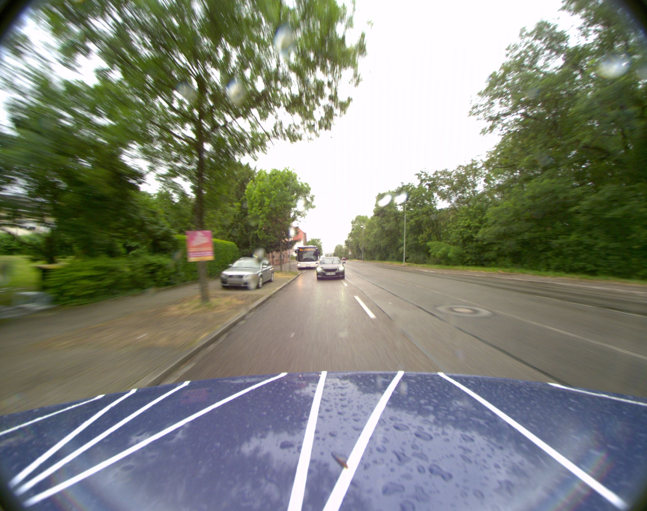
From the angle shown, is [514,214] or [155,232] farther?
[514,214]

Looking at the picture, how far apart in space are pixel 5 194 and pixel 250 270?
23.4 ft

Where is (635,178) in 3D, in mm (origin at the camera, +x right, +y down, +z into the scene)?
(21292, -5442, 15546)

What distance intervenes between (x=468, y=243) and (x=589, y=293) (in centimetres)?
1468

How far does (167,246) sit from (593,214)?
22708 millimetres

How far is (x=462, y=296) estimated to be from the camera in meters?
9.00

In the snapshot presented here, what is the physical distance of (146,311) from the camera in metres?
6.44

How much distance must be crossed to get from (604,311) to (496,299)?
268 cm

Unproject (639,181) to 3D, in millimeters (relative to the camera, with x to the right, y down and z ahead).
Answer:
(21749, -5290, 15694)

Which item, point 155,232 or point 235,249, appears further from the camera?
point 235,249

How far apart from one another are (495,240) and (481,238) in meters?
1.25

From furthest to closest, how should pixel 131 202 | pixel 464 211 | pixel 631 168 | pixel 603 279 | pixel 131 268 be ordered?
pixel 464 211, pixel 631 168, pixel 603 279, pixel 131 268, pixel 131 202

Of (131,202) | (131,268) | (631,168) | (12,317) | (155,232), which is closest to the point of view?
(12,317)

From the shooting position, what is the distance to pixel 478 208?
76.5 feet

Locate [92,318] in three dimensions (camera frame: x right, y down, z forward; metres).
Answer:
(-5.69, 1.49, 5.58)

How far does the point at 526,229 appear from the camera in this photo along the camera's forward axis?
1811 centimetres

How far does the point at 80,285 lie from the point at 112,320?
1.88m

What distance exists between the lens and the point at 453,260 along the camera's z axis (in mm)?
24929

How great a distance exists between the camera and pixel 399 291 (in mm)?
10333

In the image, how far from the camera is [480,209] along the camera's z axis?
23.3 meters

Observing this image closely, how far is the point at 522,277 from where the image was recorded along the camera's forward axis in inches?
700

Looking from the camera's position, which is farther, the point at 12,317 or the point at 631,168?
the point at 631,168

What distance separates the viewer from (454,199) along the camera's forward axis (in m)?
31.7
